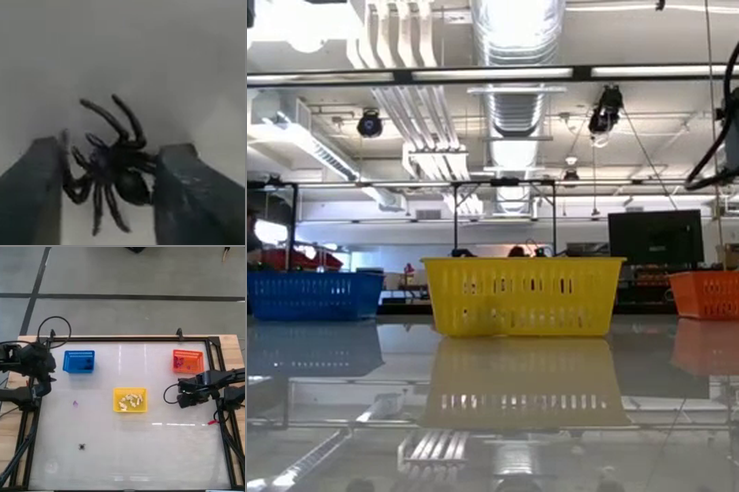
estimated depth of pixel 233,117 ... 0.103m
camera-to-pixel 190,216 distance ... 0.086m
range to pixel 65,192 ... 0.094m
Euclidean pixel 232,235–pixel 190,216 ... 0.014m
